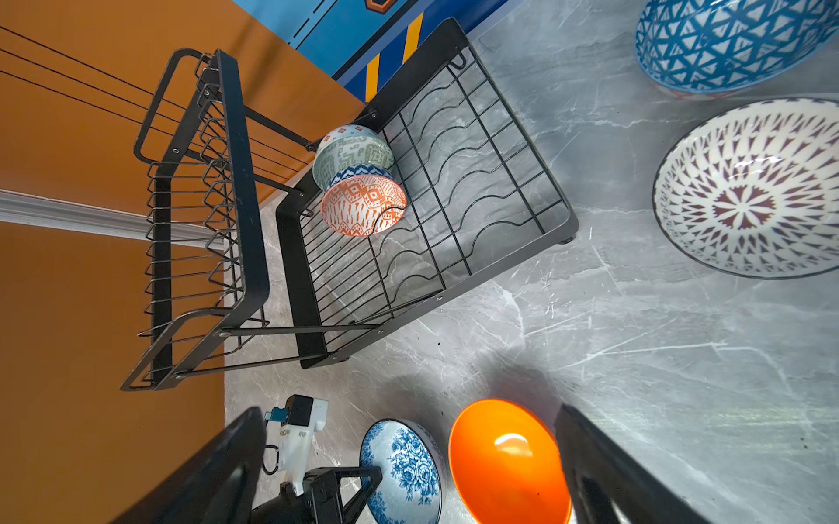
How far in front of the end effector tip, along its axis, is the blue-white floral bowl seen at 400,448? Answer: About 16.9 cm, forward only.
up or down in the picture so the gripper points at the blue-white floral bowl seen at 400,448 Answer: Should be down.
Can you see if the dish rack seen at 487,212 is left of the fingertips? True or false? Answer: false
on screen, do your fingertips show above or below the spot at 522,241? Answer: The fingertips appear below the spot at 522,241 in the image.
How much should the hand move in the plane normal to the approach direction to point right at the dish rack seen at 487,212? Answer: Move the gripper 10.2 cm right and 3.4 cm down.
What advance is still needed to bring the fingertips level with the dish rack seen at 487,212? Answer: 28.8 cm ahead.
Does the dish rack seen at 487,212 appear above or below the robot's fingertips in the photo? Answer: The dish rack seen at 487,212 appears above the robot's fingertips in the photo.
